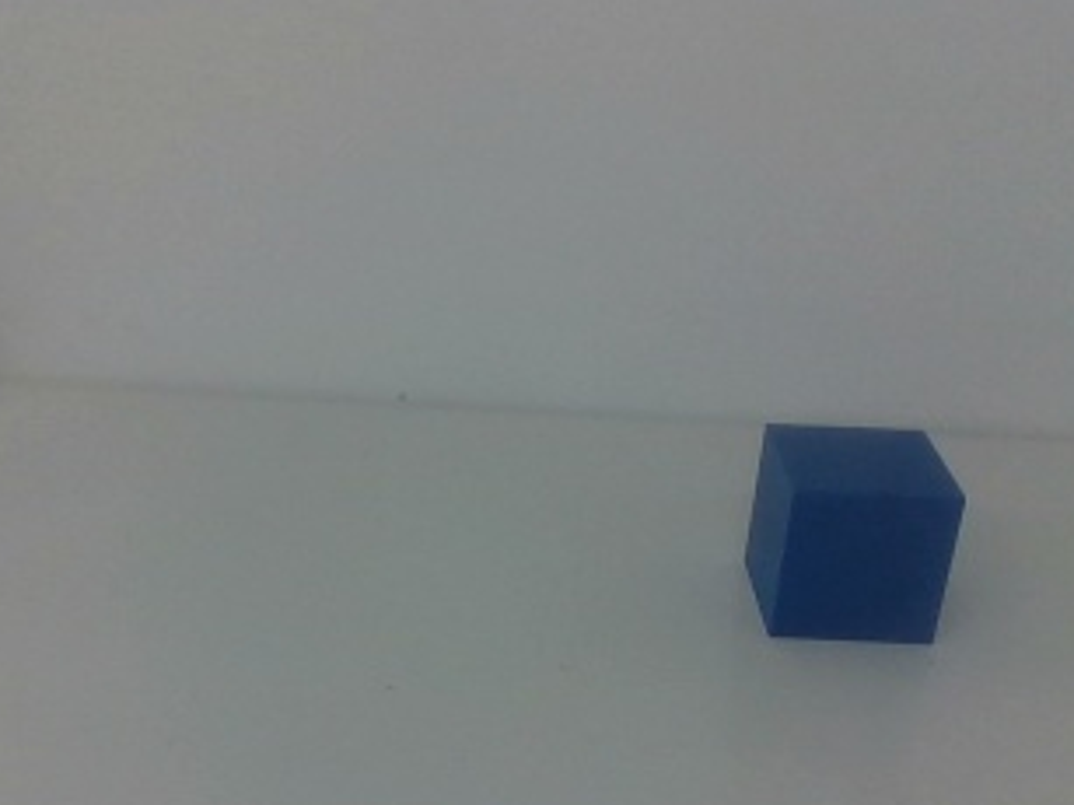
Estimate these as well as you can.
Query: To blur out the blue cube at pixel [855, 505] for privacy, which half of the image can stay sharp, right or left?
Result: Left
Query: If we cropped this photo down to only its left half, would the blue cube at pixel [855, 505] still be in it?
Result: No
